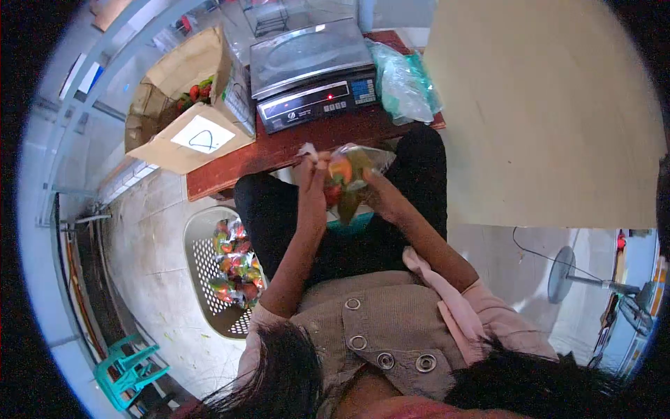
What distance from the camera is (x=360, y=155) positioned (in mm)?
377

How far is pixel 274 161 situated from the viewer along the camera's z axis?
574 mm

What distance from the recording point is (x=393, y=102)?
534 millimetres

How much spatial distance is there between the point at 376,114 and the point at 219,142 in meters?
0.434

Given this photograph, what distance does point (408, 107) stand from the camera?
53.9cm

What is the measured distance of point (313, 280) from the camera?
330mm

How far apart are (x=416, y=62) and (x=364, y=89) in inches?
9.06

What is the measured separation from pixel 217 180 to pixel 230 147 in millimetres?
115

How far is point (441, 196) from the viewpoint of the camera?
48.6 cm

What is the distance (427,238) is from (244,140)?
544 millimetres

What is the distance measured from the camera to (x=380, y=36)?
1.844 ft

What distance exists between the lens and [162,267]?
1022 mm

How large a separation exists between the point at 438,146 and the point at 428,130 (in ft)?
0.164

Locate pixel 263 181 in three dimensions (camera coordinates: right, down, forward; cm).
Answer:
(-22.2, -6.5, 55.7)

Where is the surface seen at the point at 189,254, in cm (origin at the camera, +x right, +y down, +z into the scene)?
(-55.7, 17.5, 61.1)

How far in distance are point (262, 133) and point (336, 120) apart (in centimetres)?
22.4

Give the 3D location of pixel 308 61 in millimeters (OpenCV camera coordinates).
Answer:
(-99, -399, 494)

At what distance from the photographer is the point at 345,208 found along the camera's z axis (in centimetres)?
40.1
